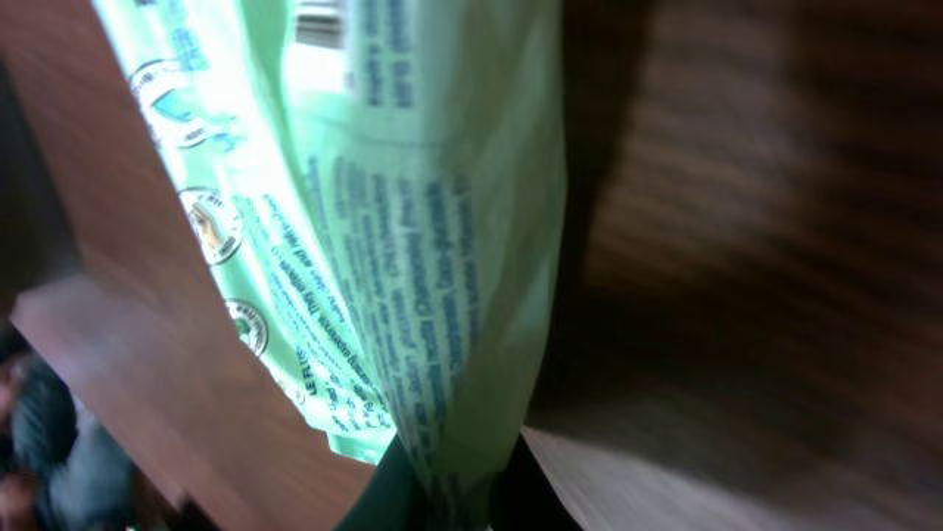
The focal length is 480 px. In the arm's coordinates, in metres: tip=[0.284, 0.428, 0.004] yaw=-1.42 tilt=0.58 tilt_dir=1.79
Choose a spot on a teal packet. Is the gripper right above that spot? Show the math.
Teal packet: at (355, 123)
Where the gripper would land: (497, 402)
Gap right in the image ≈ -0.004 m
Gap up in the image ≈ 0.063 m
Image right, in the arm's axes = (cos(yaw), sin(yaw)) = (cos(-1.42), sin(-1.42)) = (0.150, -0.989)
Image up, in the arm's axes = (-sin(yaw), cos(yaw)) = (0.989, 0.150)
Move = gap right × image right + gap up × image up = -0.004 × (0.150, -0.989) + 0.063 × (0.989, 0.150) = (0.062, 0.013) m
Goal = tip + move = (0.284, 0.428) + (0.062, 0.013) = (0.346, 0.441) m
Length of the move = √(0.062² + 0.013²) = 0.063 m
Lined up (within 0.02 m)? 0.063 ≥ 0.02, so no
